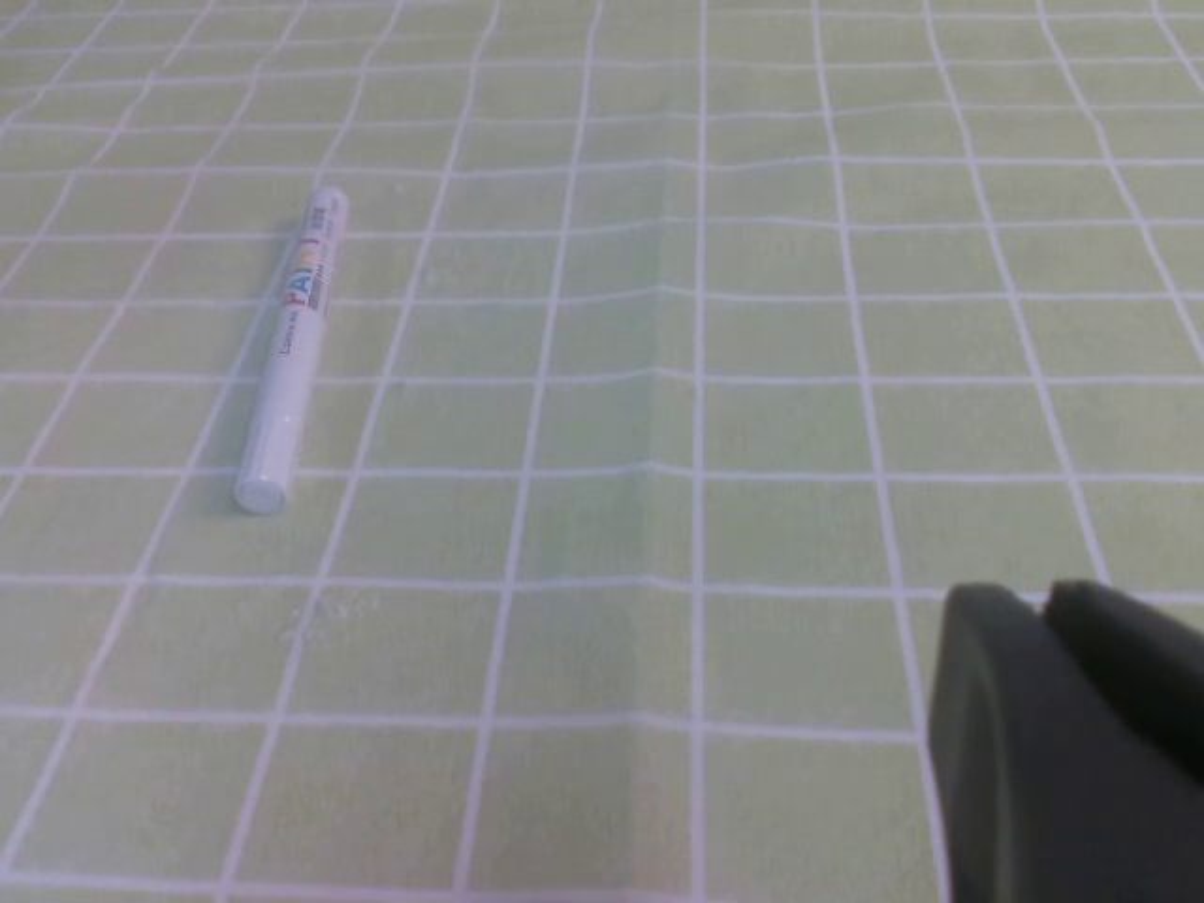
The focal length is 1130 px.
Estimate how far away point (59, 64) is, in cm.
52.4
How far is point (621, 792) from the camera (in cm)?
24.0
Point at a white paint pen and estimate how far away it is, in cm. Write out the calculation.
Location: (286, 386)
Edge pixels: (271, 345), (319, 356)
Apparent span = √((319 - 271)² + (356 - 345)²) = 49 px
True span ≈ 1.4 cm
Depth = focal length · true span / apparent span = 1130 · 1.4 / 49 = 32.3 cm
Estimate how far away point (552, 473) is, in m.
0.310
